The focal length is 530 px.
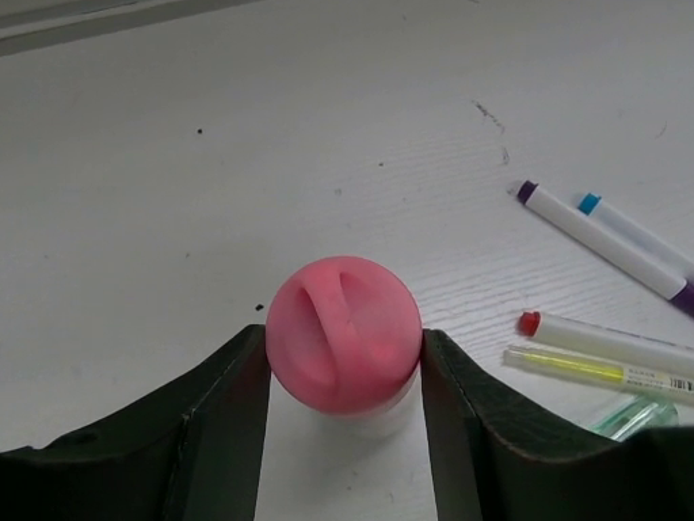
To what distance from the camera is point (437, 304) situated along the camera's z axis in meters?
0.264

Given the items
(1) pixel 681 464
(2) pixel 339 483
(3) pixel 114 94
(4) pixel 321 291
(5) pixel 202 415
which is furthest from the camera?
(3) pixel 114 94

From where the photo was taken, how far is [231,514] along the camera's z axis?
10.2 centimetres

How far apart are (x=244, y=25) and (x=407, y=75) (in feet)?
0.356

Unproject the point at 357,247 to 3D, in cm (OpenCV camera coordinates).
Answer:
(0.5, -0.7, 27.8)

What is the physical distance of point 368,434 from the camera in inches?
9.58

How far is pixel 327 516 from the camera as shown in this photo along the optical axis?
232 millimetres

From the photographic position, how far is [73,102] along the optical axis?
1.061ft

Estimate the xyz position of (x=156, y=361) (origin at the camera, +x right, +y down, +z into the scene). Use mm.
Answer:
(-93, 50, 262)

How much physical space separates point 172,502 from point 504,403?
5.4 centimetres

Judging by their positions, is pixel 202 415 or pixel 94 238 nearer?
pixel 202 415

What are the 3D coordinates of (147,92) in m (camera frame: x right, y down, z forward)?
(-0.119, -0.099, 0.323)

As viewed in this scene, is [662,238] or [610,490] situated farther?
[662,238]

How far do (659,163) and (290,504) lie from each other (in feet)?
0.855

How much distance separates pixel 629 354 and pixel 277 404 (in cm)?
16.9

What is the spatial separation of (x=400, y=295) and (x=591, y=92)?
9.00 inches

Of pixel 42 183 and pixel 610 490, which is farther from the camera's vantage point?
pixel 42 183

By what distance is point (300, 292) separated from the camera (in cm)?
14.7

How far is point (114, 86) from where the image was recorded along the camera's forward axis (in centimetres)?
32.6

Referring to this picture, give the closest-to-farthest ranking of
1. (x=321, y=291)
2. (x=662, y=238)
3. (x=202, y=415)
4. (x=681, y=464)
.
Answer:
(x=681, y=464), (x=202, y=415), (x=321, y=291), (x=662, y=238)

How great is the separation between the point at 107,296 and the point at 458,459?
23.5 centimetres

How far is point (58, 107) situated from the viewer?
1.059ft

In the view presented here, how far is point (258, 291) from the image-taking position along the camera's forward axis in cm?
27.2
